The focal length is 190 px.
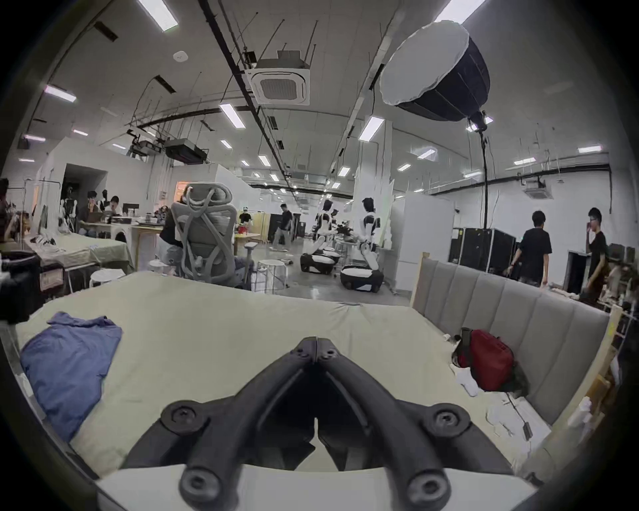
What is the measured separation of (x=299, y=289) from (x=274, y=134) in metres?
6.518

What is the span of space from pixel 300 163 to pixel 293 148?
32.66 inches

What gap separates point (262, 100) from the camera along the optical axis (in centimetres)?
260.3

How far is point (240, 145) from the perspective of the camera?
20.888 feet

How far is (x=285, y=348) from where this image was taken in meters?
0.604

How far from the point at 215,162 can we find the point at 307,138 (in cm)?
384.3

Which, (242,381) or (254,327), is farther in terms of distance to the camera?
(254,327)

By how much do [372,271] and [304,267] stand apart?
1444 mm

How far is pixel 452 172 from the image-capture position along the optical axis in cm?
619.3

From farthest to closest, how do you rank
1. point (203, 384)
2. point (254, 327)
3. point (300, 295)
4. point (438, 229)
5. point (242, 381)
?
point (438, 229) → point (300, 295) → point (254, 327) → point (242, 381) → point (203, 384)

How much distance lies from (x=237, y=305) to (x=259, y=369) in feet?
1.530

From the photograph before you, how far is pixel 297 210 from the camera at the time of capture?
24.231 feet

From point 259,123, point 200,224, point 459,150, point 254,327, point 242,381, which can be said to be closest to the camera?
point 242,381

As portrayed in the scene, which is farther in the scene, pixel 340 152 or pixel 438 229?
pixel 340 152

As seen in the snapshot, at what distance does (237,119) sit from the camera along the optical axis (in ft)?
11.336

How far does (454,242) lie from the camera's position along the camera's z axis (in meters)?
3.898

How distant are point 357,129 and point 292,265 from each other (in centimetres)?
518.4

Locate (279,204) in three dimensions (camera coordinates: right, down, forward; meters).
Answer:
(-1.595, -2.046, 7.252)

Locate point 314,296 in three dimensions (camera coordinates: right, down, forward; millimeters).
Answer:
(-70, 558, 2532)

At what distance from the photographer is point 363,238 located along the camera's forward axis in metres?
2.892

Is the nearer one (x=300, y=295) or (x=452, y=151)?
(x=300, y=295)

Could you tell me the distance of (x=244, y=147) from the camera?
6445 millimetres

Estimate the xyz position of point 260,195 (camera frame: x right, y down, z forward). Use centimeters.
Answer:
(-237.7, -243.2, 714.8)
